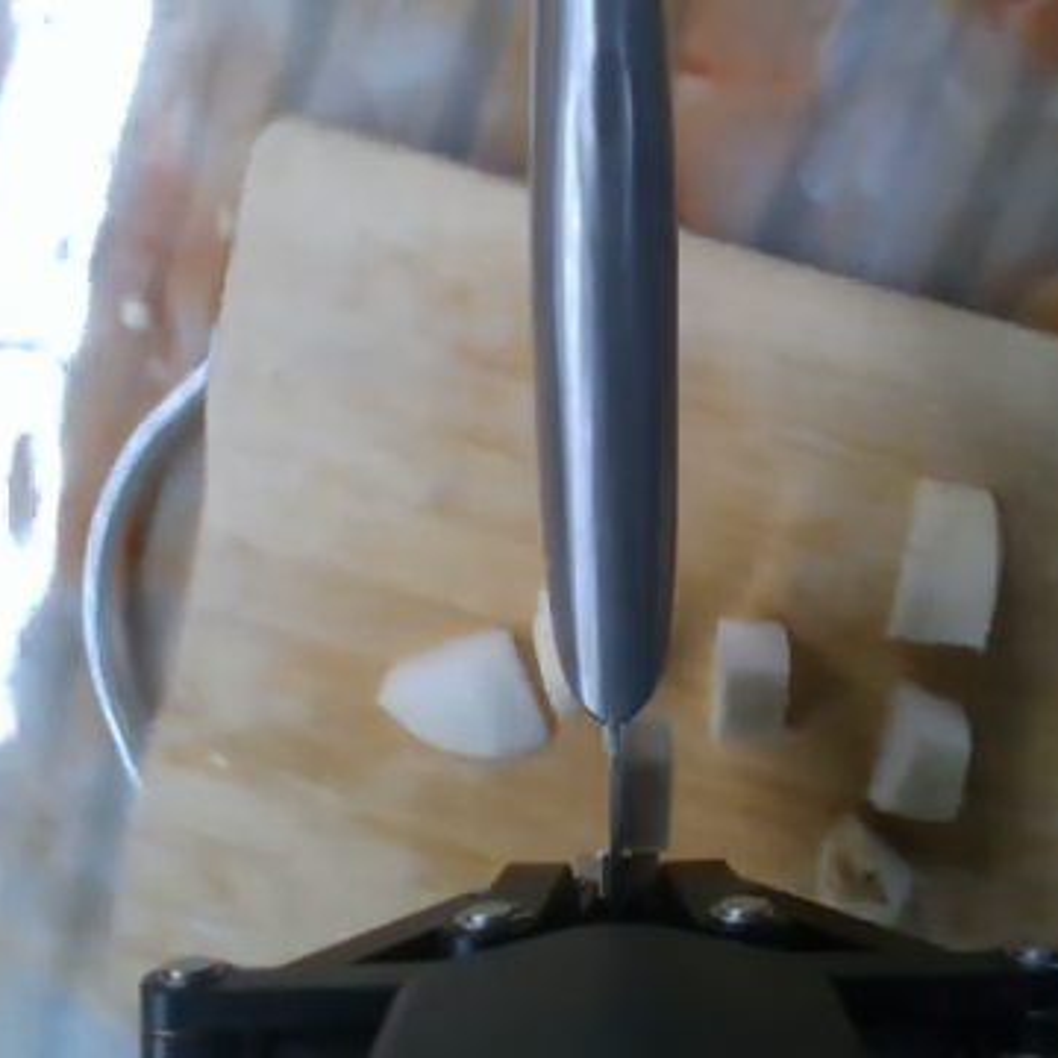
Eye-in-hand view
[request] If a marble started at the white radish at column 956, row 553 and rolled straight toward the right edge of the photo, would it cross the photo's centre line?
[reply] no
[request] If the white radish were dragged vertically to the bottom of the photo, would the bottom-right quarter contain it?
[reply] yes
